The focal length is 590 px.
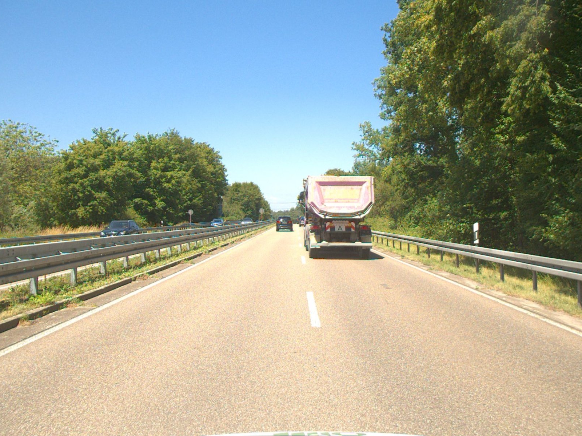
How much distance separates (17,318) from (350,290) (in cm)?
690

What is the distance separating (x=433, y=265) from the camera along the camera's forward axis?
19662 mm

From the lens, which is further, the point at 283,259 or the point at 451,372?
the point at 283,259

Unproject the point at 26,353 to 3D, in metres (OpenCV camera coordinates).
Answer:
(-3.05, 1.49, 6.75)

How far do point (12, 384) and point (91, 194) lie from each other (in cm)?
5187

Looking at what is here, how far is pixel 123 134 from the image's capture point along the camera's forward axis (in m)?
70.7

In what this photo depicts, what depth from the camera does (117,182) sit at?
193ft

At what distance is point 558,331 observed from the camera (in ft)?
26.9

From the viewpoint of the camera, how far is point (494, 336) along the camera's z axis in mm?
7787

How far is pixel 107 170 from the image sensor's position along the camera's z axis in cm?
5920

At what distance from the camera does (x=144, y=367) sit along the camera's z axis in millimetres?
6106

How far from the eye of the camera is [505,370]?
603cm

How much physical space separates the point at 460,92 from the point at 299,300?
429 inches

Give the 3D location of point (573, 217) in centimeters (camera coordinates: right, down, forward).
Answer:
(680, -2, 1418)

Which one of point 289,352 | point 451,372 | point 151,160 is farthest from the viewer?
point 151,160

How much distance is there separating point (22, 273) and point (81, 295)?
1328 mm

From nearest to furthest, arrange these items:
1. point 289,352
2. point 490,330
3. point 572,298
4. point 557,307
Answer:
point 289,352 → point 490,330 → point 557,307 → point 572,298

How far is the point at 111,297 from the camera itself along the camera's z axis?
1160 centimetres

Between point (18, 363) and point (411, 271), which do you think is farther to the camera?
point (411, 271)

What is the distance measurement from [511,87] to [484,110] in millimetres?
10299

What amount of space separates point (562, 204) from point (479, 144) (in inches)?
432

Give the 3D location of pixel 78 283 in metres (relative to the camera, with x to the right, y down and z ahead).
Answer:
(-4.68, 1.38, 12.92)

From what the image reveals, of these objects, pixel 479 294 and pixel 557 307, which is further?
pixel 479 294
